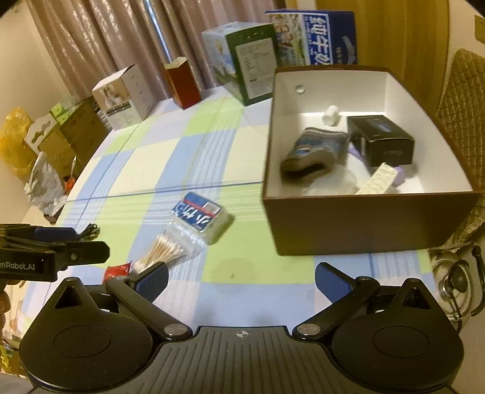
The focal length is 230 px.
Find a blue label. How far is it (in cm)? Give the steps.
Location: (197, 211)
Edges: (187, 223), (204, 197)
Size in pixels = √((204 − 187)² + (223 − 197)²) = 31 px
True size ≈ 4.8 cm
Depth = focal length × true size / size in pixels = 230 × 4.8 / 31 = 35.6 cm
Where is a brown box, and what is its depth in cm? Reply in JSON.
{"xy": [426, 208], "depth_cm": 16.9}
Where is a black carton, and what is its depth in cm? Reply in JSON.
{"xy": [378, 138], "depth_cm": 26.8}
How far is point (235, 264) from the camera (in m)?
0.30
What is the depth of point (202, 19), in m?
1.04
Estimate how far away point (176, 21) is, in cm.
102.3
